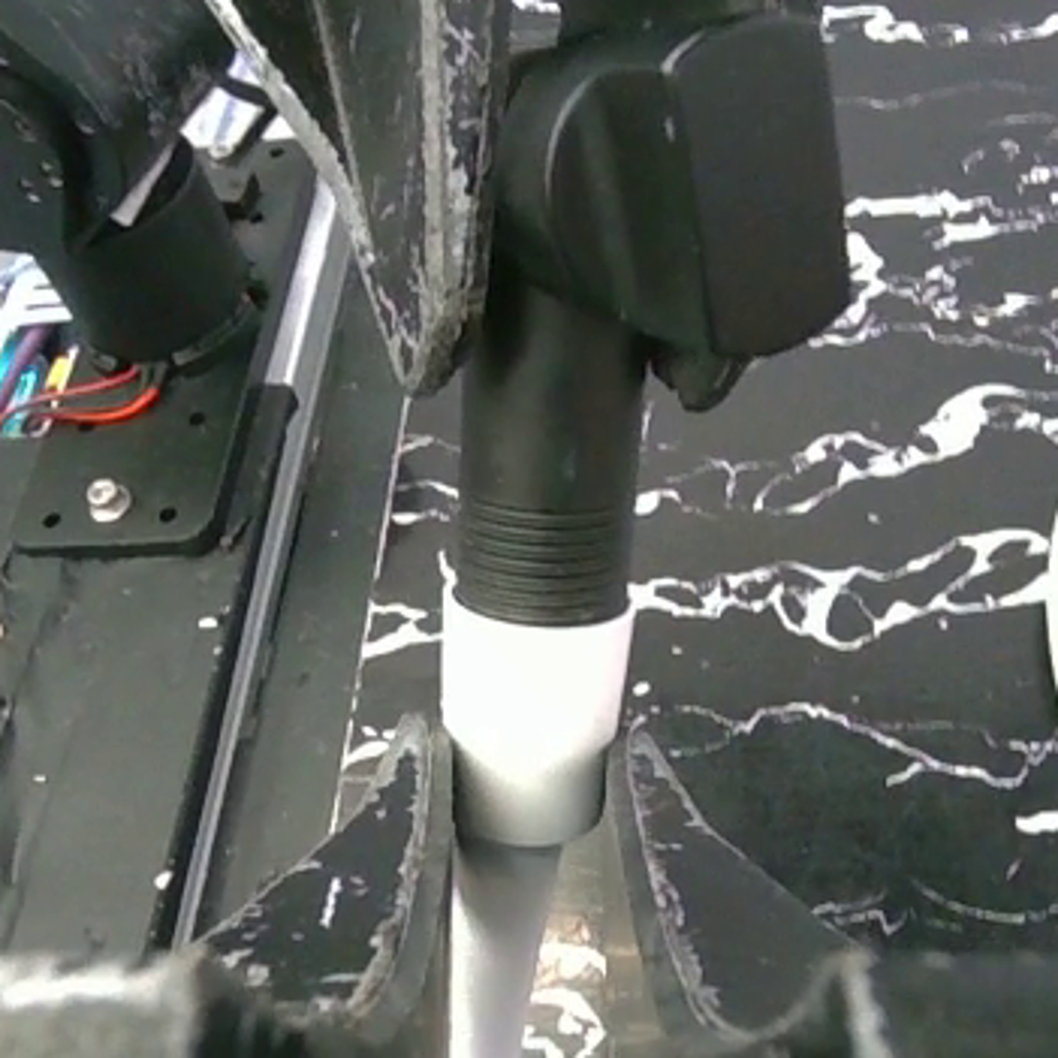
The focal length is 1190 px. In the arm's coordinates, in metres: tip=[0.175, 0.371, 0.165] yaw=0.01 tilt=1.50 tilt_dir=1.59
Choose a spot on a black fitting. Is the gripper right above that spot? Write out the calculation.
Black fitting: pixel (556, 378)
Where the gripper would land: (543, 748)
Error right in the image ≈ 0.009 m
Error up in the image ≈ 0.014 m
Image right, in the arm's axes = (cos(yaw), sin(yaw)) = (cos(0.01), sin(0.01)) = (1.000, 0.010)
Image up, in the arm's axes = (-sin(yaw), cos(yaw)) = (-0.010, 1.000)
Move = error right * image right + error up * image up = 0.009 * (1.000, 0.010) + 0.014 * (-0.010, 1.000) = (0.009, 0.014) m
Goal = tip + move = (0.175, 0.371) + (0.009, 0.014) = (0.184, 0.385) m
Length of the move = sqrt(0.009^2 + 0.014^2) = 0.017 m
Lined up (within 0.02 m)? 0.017 < 0.02, so yes
